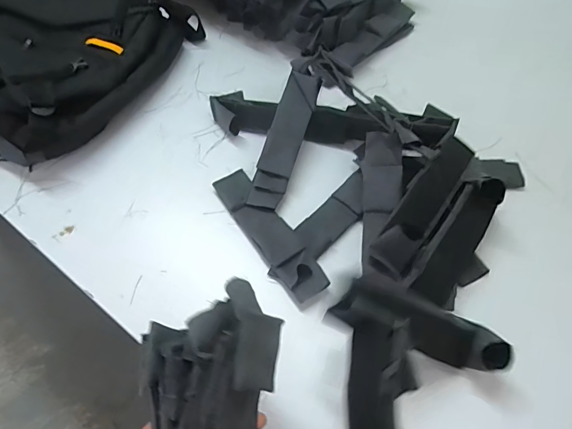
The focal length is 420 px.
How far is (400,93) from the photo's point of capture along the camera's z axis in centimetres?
66.6

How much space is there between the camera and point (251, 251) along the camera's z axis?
502 millimetres

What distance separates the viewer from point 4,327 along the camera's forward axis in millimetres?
1322

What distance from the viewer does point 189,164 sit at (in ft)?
1.897

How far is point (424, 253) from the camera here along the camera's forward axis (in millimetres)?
456

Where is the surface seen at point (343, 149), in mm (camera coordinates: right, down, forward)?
(81, -91, 587)

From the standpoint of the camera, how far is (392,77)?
0.689 metres

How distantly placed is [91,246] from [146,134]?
0.622 feet

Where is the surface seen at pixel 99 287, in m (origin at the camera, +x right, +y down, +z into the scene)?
(-0.219, 0.085, 0.487)

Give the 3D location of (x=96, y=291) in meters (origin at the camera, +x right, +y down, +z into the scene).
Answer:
(-0.221, 0.090, 0.484)

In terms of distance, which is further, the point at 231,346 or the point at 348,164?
the point at 348,164

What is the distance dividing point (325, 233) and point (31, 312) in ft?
4.060

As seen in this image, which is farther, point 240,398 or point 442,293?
point 442,293

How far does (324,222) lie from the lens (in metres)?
0.510

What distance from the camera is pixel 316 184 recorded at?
1.809 feet

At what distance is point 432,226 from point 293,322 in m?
0.193

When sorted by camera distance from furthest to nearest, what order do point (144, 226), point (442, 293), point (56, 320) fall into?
point (56, 320) → point (144, 226) → point (442, 293)

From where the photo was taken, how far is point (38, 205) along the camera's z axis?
1.809 feet

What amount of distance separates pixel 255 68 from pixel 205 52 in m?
0.100

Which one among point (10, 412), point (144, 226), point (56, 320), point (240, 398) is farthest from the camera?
point (56, 320)

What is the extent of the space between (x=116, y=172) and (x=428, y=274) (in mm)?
430

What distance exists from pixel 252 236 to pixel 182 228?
0.296 ft

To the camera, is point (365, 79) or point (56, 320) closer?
point (365, 79)
